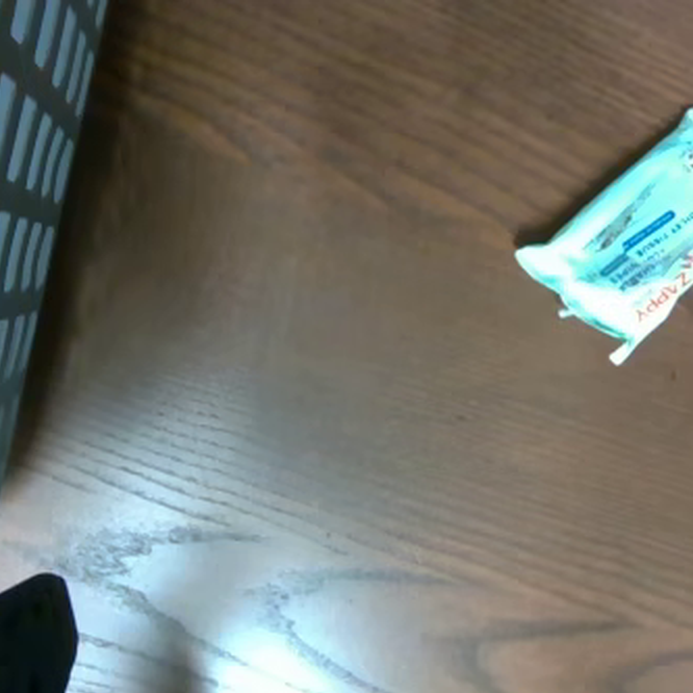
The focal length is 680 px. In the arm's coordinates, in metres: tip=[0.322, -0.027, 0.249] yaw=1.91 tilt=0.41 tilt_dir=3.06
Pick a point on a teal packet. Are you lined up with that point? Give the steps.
Teal packet: pixel (683, 217)
Going straight down, the gripper lands at: (297, 398)
Gap right in the picture ≈ 0.193 m
Gap up in the picture ≈ 0.095 m
Picture right, in the arm's axes = (cos(yaw), sin(yaw)) = (cos(1.91), sin(1.91)) = (-0.333, 0.943)
Picture up, in the arm's axes = (-sin(yaw), cos(yaw)) = (-0.943, -0.333)
Move = gap right * picture right + gap up * picture up = 0.193 * (-0.333, 0.943) + 0.095 * (-0.943, -0.333) = (-0.154, 0.150) m
New position = tip + move = (0.322, -0.027) + (-0.154, 0.150) = (0.168, 0.123) m
Distance to move = sqrt((-0.154)^2 + 0.150^2) = 0.215 m
Lined up (within 0.02 m)? 0.215 >= 0.02, so no
